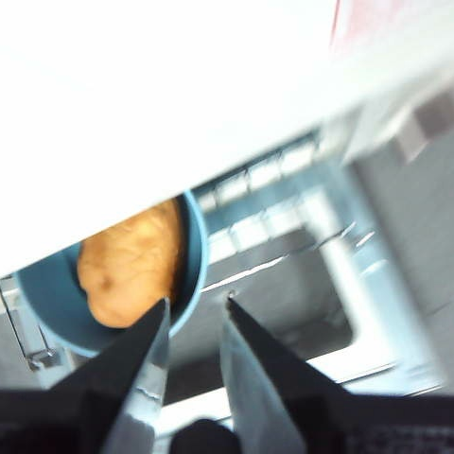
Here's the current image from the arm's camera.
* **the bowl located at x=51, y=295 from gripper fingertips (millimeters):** 157
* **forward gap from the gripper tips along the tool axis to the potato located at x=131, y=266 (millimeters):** 99
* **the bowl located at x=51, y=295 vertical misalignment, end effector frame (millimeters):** down: 62
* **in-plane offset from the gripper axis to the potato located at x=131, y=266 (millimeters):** left: 38 and down: 35
